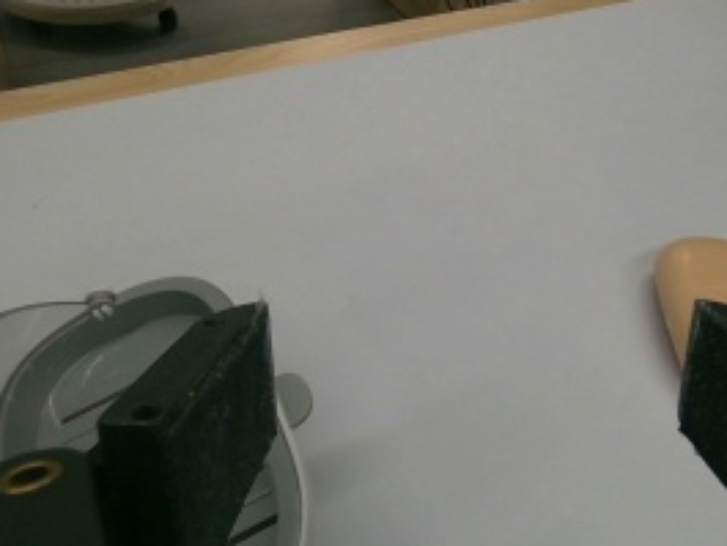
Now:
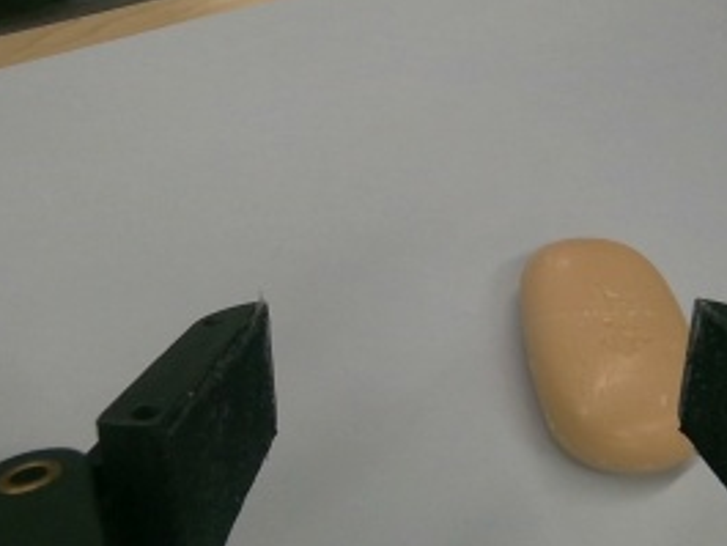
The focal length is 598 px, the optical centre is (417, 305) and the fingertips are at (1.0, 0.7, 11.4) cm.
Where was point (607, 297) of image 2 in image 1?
[723, 288]
